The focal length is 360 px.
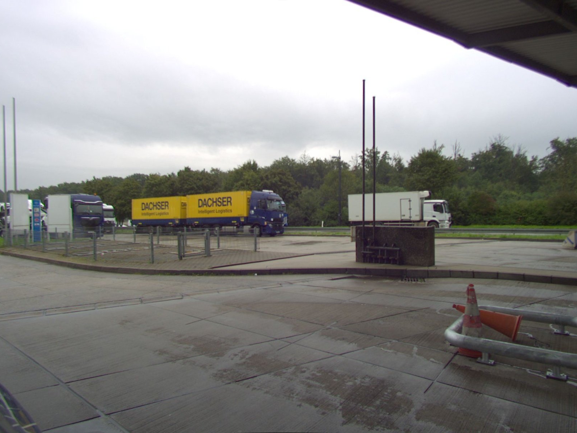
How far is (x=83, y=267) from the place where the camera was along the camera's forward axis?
37.3 feet

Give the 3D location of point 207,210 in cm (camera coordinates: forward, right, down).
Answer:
(3424, -774, -52)

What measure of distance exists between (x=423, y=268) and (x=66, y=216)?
2213cm

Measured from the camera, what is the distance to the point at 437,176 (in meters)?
42.1

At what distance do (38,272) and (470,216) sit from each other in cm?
4158

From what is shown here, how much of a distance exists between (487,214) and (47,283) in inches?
1705

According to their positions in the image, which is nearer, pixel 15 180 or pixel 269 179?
pixel 15 180

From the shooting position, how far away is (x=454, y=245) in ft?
63.7

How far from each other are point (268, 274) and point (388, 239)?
3554 millimetres

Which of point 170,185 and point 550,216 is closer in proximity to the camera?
point 550,216

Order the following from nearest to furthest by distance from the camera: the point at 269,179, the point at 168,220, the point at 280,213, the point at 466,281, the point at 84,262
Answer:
1. the point at 466,281
2. the point at 84,262
3. the point at 280,213
4. the point at 168,220
5. the point at 269,179

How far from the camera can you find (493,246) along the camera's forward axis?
59.8 feet

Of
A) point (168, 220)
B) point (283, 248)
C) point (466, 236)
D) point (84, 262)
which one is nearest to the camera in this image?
point (84, 262)

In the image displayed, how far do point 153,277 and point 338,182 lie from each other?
41995mm

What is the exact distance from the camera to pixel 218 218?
33.2 meters

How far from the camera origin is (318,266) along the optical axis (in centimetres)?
1015

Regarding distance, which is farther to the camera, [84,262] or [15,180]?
[15,180]

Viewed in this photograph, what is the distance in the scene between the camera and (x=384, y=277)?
30.4ft

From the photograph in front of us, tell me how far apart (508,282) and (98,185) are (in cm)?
7997

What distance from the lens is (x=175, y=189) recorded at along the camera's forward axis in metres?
60.8

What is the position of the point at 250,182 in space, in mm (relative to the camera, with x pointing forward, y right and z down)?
(53012, -5658, -4850)

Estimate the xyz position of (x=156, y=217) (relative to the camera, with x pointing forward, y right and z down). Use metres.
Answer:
(38.10, -14.03, 0.07)

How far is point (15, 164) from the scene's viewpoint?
25.1 m
